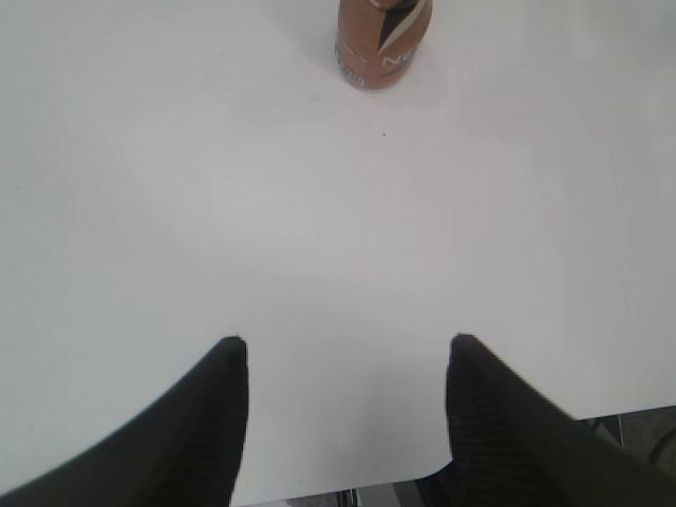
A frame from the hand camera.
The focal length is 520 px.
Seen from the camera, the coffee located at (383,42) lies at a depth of 30.7cm.
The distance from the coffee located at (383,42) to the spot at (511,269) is 19.2cm.
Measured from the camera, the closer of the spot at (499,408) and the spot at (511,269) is the spot at (499,408).
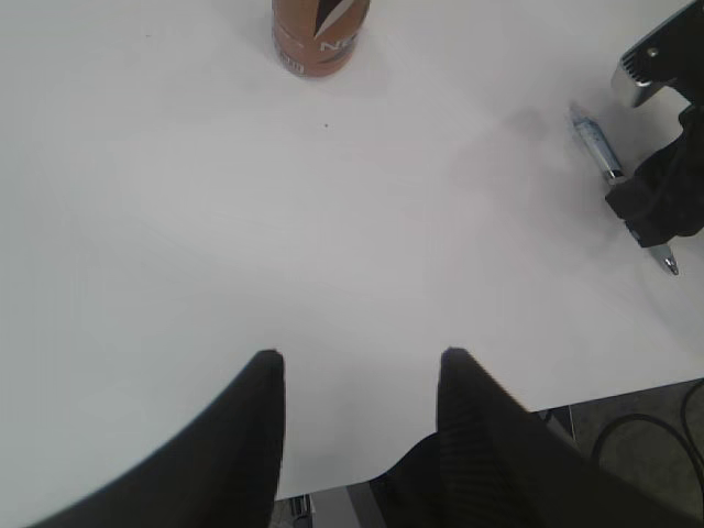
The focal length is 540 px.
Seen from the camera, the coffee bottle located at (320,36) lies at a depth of 30.9cm.
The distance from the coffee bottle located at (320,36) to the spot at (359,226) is 13.1cm.
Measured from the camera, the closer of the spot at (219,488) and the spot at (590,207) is the spot at (219,488).
